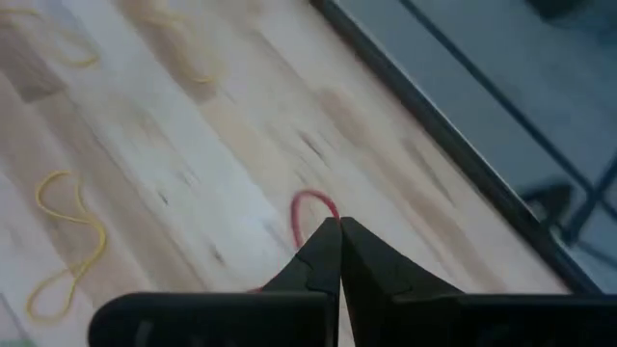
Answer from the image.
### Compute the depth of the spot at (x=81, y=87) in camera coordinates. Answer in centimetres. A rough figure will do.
32

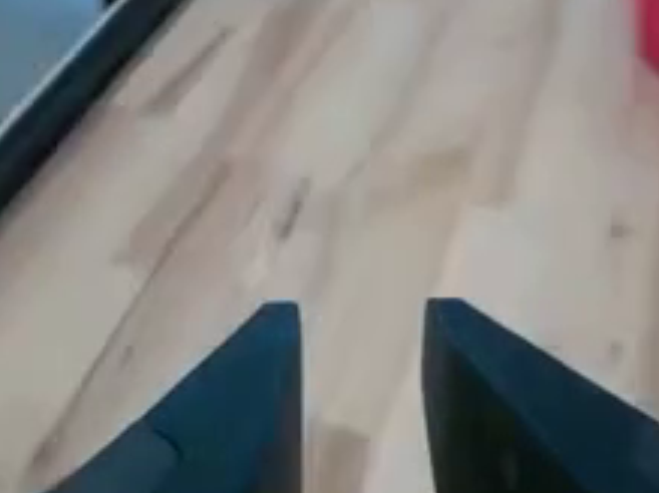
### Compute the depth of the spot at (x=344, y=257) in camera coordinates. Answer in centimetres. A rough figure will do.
47

